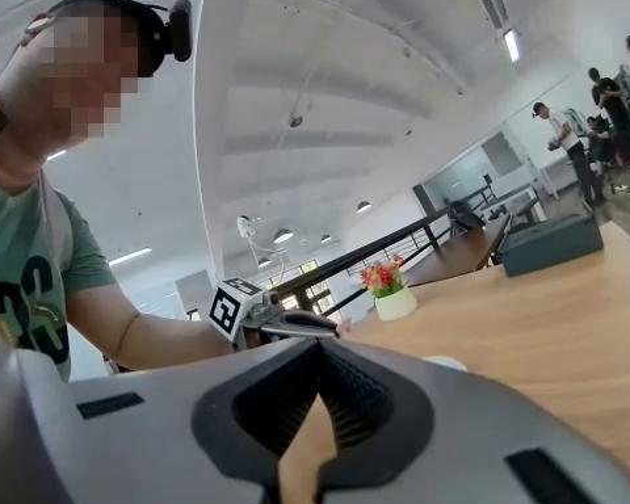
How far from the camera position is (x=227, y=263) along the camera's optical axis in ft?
22.246

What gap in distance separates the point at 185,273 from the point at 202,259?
607mm

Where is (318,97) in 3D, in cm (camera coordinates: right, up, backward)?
(3.9, 268.4, -289.9)

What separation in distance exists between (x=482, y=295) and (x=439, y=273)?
459 millimetres

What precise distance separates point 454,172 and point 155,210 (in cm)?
872.7

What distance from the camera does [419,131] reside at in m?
5.055

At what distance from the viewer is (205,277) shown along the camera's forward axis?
16.287ft

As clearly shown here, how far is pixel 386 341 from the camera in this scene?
47.0 cm

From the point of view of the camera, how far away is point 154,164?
2.643m

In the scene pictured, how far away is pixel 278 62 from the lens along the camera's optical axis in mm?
2018

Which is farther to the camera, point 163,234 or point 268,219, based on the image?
point 268,219

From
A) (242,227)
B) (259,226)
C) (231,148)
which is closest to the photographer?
(242,227)

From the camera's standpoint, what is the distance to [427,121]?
483.6cm

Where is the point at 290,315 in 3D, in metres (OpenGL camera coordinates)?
(-0.036, -0.095, -0.288)

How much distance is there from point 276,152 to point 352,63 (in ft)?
7.373

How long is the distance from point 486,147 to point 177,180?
8.585m

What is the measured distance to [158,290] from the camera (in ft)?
13.726

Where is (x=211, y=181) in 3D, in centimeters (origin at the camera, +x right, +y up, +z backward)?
(-96.9, 64.9, -167.8)

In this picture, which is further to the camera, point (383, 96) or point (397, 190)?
point (397, 190)

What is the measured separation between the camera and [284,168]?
4487 millimetres

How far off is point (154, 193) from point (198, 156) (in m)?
3.000

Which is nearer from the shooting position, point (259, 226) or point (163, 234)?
point (163, 234)

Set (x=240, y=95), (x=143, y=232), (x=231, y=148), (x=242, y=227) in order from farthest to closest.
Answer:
(x=143, y=232) → (x=231, y=148) → (x=240, y=95) → (x=242, y=227)
